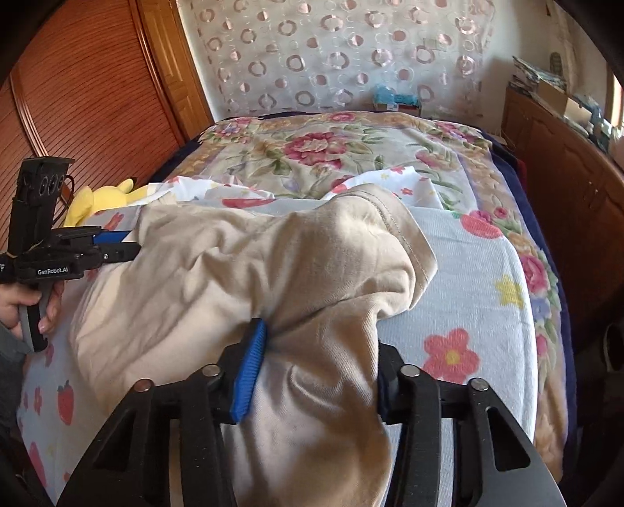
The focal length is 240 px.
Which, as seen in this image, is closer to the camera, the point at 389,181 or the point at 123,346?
the point at 123,346

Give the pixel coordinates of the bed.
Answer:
(536,273)

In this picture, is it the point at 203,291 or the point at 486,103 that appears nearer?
the point at 203,291

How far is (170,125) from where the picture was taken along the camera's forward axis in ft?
3.004

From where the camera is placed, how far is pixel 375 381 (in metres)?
0.081

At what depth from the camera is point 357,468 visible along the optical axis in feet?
0.226

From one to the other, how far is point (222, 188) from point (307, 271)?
21.83 inches

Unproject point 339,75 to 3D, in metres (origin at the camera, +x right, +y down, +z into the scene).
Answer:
(0.205, -1.339, 1.290)

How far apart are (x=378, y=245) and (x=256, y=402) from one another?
94mm

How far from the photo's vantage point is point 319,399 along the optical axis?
86mm

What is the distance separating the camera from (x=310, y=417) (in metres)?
0.084

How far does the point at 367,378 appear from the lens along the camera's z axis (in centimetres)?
8.2

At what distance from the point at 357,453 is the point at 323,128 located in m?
1.063

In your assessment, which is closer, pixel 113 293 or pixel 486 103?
pixel 113 293

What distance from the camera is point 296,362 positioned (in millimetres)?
99

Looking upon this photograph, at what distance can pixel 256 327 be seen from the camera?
0.111 m

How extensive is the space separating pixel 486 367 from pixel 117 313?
0.836 feet

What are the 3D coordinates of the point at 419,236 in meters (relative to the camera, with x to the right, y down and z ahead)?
(0.065, -0.018, 0.134)
